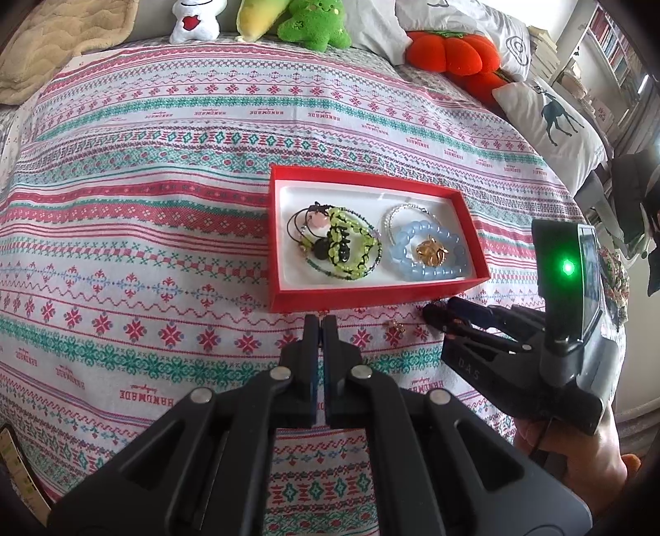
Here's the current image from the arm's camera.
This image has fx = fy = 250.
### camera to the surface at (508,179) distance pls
34.7 centimeters.

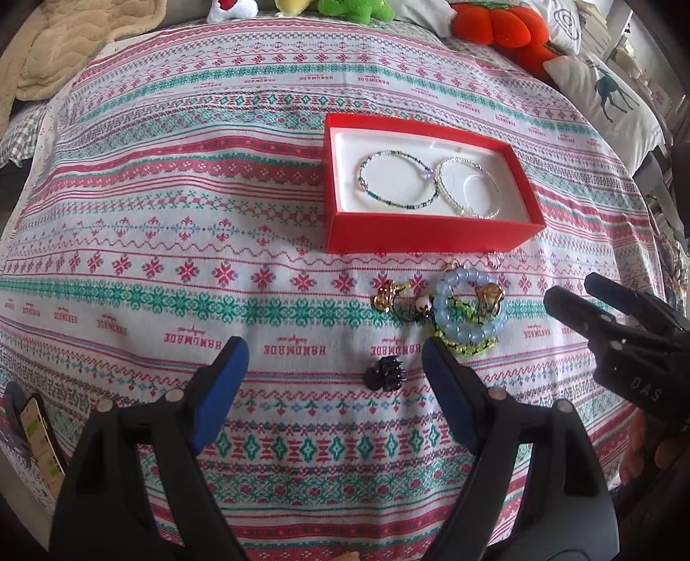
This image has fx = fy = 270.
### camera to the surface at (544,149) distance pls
29.2 centimeters.

